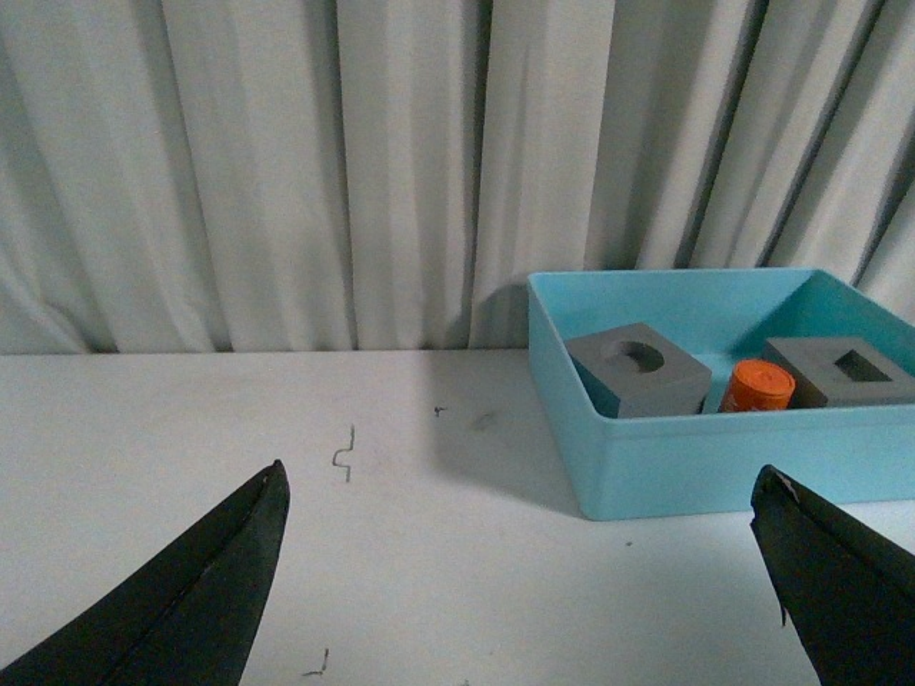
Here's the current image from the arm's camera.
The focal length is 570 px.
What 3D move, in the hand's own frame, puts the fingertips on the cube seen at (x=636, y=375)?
5.2 inches right, 6.7 inches down and 11.8 inches forward
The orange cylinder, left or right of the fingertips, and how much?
8.8 inches right
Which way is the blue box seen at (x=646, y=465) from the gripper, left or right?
right
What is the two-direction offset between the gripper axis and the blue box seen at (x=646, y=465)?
4.7 inches right and 7.5 inches down
